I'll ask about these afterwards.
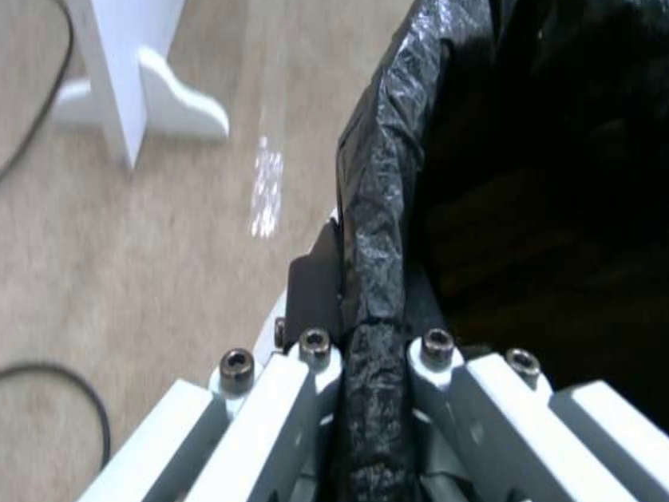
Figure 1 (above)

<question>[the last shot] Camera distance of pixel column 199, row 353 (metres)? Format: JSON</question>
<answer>{"answer_m": 0.490}</answer>
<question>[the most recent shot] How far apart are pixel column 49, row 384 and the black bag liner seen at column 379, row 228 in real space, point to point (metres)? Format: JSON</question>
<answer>{"answer_m": 0.491}</answer>
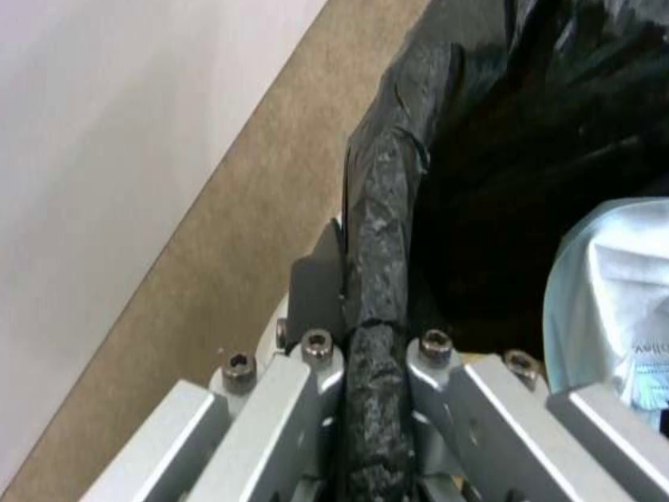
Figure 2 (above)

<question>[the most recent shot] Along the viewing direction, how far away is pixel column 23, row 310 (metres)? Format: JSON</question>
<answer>{"answer_m": 0.267}</answer>
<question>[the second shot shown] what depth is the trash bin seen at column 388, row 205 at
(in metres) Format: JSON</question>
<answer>{"answer_m": 0.112}</answer>
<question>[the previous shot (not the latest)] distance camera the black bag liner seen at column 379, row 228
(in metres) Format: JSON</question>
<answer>{"answer_m": 0.105}</answer>
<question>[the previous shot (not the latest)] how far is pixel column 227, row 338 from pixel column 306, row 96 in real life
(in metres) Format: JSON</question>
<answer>{"answer_m": 0.429}</answer>
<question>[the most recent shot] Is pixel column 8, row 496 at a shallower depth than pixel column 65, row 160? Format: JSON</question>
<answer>{"answer": false}</answer>
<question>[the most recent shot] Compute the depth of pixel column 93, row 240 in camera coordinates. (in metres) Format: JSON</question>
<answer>{"answer_m": 0.310}</answer>
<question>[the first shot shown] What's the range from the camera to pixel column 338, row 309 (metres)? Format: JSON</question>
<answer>{"answer_m": 0.104}</answer>
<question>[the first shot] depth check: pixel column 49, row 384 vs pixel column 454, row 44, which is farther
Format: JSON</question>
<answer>{"answer": "pixel column 49, row 384"}</answer>
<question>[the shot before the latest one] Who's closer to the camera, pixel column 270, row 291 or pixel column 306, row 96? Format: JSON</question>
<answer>{"answer": "pixel column 270, row 291"}</answer>
